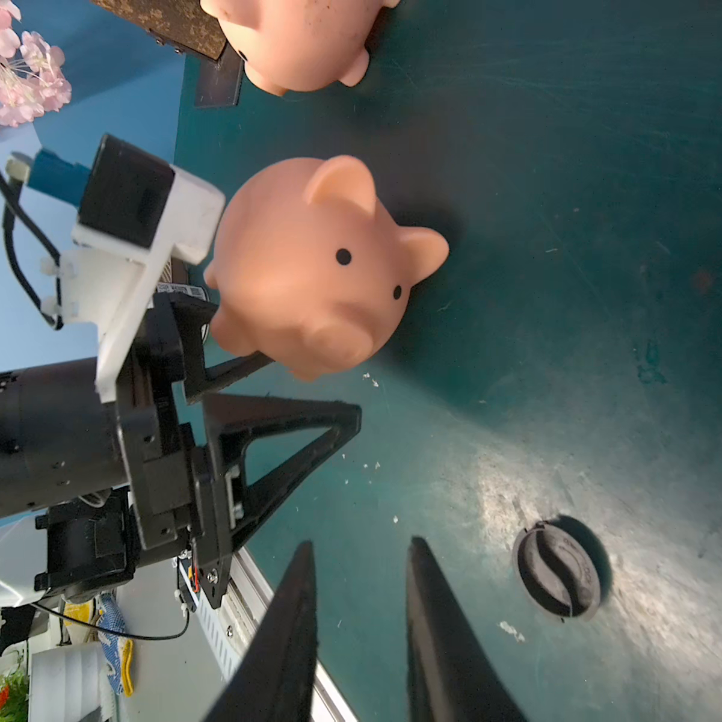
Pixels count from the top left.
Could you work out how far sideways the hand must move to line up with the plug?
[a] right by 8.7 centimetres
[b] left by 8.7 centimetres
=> [a] right by 8.7 centimetres
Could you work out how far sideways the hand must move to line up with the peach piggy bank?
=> Left by 1.9 centimetres.
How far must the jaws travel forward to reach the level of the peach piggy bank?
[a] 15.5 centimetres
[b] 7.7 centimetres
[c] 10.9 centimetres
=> [c] 10.9 centimetres
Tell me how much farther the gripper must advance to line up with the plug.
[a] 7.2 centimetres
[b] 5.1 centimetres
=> [b] 5.1 centimetres
